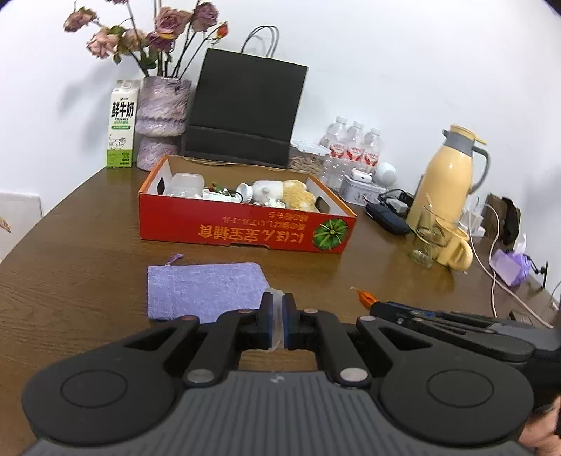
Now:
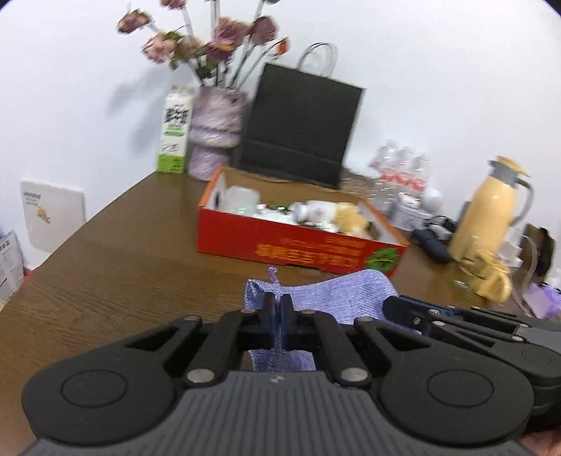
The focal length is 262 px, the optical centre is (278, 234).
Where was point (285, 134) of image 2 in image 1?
[229, 118]
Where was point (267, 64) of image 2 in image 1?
[209, 49]
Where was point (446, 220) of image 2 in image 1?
[403, 193]
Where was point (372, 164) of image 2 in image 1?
[321, 142]
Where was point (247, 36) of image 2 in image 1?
[188, 23]
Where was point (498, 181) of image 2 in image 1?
[453, 150]
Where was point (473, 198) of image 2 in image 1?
[428, 168]
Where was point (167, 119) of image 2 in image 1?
[113, 114]
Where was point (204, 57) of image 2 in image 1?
[147, 48]
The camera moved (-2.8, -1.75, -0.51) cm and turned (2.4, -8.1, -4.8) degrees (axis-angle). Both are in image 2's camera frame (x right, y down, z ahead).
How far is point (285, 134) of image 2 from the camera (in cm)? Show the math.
Match in image 1: (229, 118)
Lens distortion: too large to triangulate
Depth ≈ 59.3 cm
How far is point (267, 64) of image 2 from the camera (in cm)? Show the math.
Match in image 1: (209, 49)
Lens distortion: too large to triangulate
Depth ≈ 51.9 cm
